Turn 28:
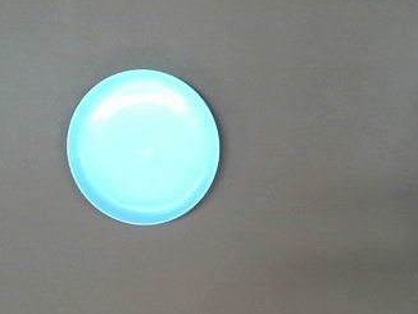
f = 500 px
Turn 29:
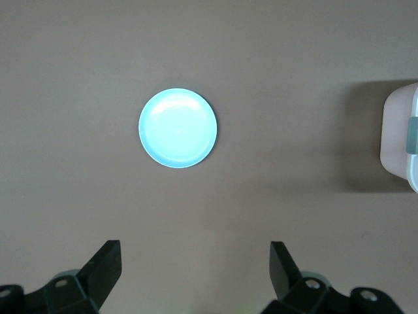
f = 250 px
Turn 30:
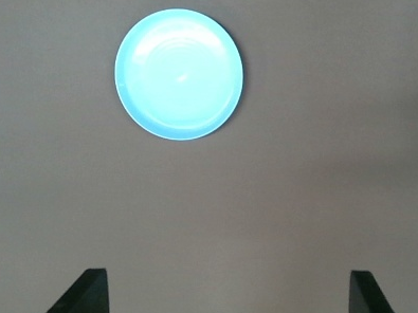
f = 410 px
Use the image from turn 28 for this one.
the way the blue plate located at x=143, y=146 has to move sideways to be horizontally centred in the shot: right.
